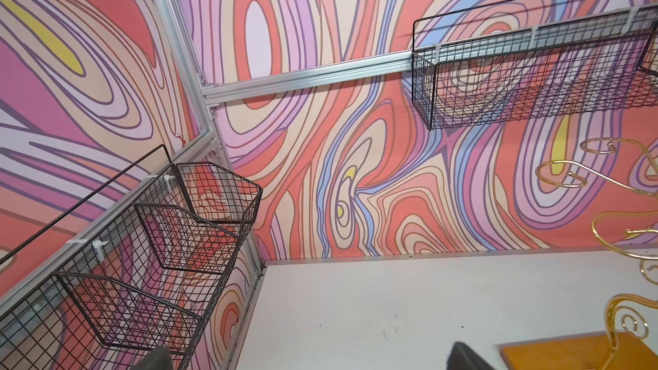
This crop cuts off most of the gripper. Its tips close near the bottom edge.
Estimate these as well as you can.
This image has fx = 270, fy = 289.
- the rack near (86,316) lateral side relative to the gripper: left
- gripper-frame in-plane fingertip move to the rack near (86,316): 25 centimetres to the left and 16 centimetres down
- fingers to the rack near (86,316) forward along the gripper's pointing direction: 17 centimetres
